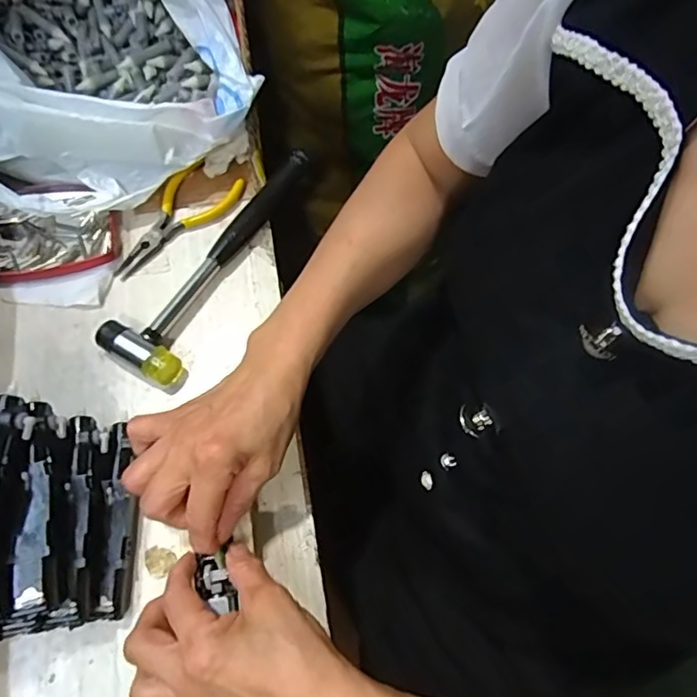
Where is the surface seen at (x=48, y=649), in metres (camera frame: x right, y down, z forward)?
(-0.181, 0.182, 0.331)

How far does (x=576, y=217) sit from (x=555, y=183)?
0.02m

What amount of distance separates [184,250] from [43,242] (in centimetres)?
11.4

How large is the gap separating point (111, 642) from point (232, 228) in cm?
30.1

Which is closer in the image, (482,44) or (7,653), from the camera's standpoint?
(482,44)

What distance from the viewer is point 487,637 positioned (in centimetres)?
40.9

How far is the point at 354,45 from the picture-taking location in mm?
502

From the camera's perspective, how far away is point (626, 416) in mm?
219

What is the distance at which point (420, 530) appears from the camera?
17.90 inches

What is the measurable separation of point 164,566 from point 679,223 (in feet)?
1.11

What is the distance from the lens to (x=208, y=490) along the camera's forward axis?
298mm

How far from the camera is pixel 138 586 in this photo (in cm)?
34.6

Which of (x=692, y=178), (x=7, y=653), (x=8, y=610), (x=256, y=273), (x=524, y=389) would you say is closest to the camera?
(x=692, y=178)

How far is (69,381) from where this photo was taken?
397 millimetres

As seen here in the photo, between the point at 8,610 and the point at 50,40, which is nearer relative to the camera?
the point at 8,610

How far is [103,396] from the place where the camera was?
1.303 ft

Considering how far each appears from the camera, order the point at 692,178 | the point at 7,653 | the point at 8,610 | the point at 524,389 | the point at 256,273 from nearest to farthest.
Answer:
1. the point at 692,178
2. the point at 524,389
3. the point at 8,610
4. the point at 7,653
5. the point at 256,273

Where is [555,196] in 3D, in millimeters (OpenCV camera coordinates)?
(90, -66, 237)

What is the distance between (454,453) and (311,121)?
42.1cm

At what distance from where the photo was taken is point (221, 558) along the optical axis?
332 millimetres

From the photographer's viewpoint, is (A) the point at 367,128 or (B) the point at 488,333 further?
(A) the point at 367,128

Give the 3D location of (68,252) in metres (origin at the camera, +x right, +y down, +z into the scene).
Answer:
(-0.225, -0.077, 0.441)

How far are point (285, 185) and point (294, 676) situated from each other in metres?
0.37
